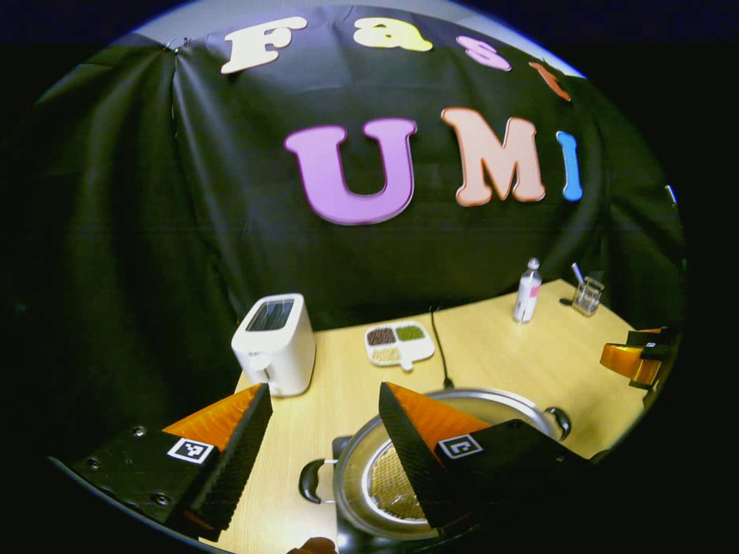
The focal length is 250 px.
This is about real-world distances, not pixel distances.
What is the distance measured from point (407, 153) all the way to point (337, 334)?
0.565 m

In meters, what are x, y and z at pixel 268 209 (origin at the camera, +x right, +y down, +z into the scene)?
(-0.250, -0.197, 0.564)

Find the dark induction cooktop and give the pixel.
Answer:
[340, 445]

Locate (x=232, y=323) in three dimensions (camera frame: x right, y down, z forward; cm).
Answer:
(-42.3, 16.8, 66.8)

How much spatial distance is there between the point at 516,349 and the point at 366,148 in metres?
0.670

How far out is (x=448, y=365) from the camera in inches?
19.68

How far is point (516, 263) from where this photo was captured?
0.726 metres

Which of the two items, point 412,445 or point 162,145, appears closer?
point 412,445

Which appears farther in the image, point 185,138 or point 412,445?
point 185,138

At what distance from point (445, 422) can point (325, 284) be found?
596 mm

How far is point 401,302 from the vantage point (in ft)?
2.356

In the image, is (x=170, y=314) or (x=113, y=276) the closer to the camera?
(x=113, y=276)

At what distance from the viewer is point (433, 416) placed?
0.332ft

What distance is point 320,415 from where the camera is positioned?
37.9 centimetres

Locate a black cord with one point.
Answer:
(444, 363)

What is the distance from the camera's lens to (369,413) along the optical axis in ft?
1.269

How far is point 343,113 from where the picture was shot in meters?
0.492

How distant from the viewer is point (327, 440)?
1.057ft

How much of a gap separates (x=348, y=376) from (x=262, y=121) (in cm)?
72.9
